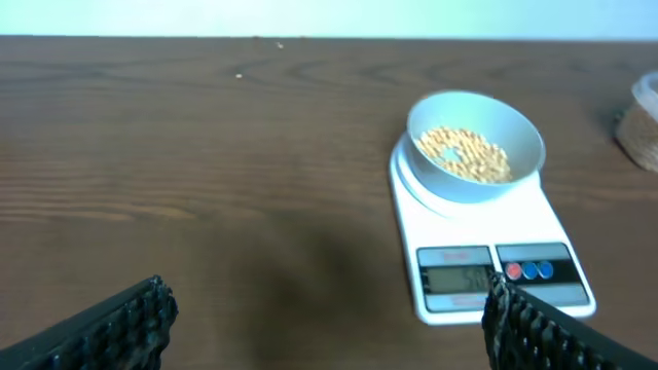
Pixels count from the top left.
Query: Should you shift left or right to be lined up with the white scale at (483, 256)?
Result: Right for the white scale at (483, 256).
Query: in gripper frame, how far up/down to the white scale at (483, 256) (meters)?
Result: The gripper should go 0.112m down.
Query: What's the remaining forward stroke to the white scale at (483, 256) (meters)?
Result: Something like 0.164m.
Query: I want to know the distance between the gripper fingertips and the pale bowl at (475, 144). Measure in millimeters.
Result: About 295mm.
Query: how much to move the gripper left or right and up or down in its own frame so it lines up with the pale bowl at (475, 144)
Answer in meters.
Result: The gripper should go 0.147m right and 0.039m down.
